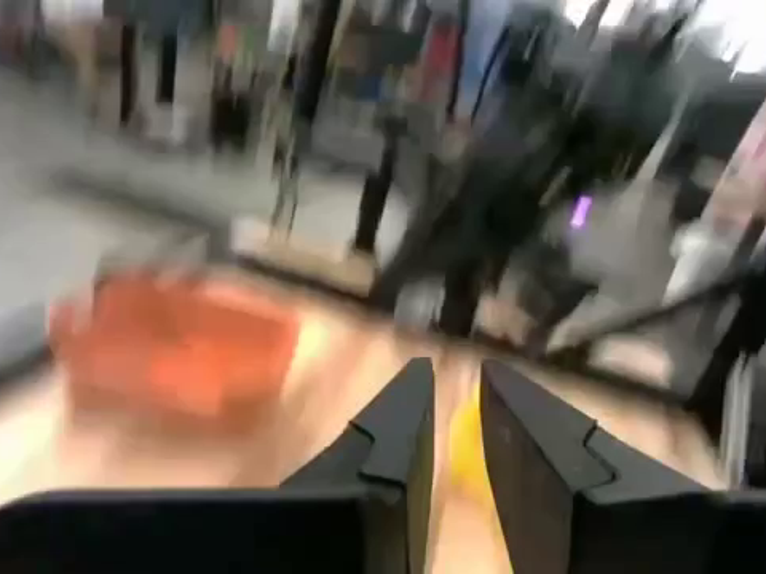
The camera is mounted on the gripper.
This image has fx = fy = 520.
1. Determine the physical width of the orange bin near (177, 348).
About 20.5 cm.
2. How far does the camera sit from the orange bin near (177, 348)?
About 56.1 cm.
